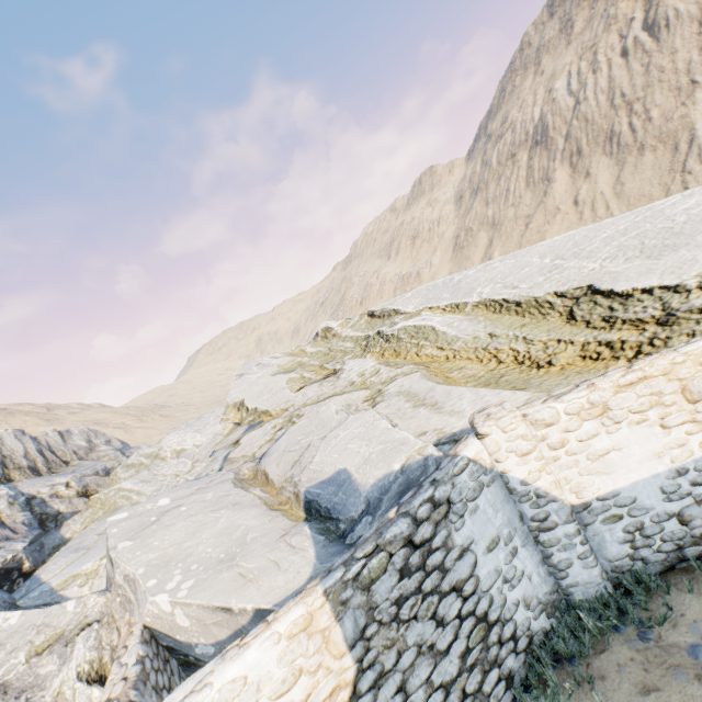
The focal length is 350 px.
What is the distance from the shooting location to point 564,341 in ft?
28.3

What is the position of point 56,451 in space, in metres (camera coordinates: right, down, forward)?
(-19.35, 6.59, 23.06)

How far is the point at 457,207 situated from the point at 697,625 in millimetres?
75723

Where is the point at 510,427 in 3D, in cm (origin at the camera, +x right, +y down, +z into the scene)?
(234, 112, 515)

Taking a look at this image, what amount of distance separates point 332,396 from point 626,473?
7.54 metres

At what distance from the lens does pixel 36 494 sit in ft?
51.8

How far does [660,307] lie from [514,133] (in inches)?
2394

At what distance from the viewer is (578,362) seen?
27.7ft

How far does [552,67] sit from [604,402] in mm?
70943

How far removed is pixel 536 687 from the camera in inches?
185

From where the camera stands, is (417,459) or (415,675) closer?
(415,675)

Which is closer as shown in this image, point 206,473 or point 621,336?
point 621,336

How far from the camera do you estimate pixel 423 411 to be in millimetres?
8195

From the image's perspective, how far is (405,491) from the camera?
18.2 ft

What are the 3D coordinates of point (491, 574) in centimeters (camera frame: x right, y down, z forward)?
(200, 317, 498)

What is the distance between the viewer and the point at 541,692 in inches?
181

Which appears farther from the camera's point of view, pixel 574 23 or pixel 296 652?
pixel 574 23

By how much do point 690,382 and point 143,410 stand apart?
77.4m

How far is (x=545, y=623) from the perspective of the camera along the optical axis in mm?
5215

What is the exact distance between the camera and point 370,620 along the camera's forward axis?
4.18 metres

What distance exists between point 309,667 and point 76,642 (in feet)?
16.0

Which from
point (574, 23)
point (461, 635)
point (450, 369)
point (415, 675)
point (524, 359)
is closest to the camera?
point (415, 675)

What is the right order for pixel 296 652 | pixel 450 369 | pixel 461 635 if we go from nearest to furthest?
pixel 296 652 < pixel 461 635 < pixel 450 369
